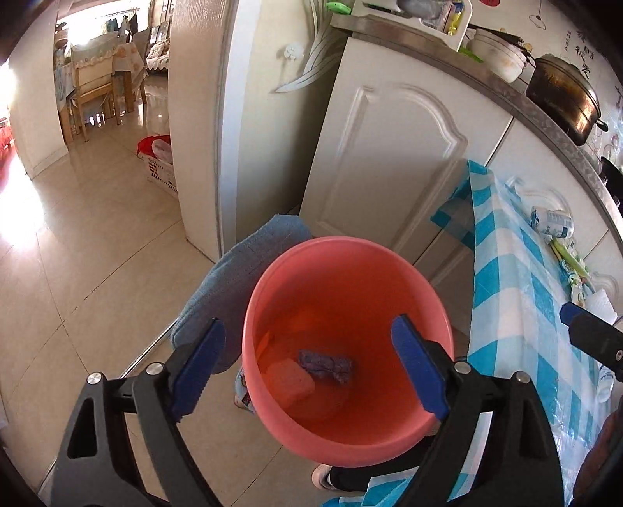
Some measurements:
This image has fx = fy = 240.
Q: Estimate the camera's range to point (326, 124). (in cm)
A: 55.2cm
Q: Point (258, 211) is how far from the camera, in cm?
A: 73.8cm
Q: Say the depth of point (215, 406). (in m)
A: 0.515m
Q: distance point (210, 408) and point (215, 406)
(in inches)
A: 0.7in
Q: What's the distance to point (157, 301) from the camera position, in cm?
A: 65.7cm
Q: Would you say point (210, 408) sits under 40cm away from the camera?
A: no
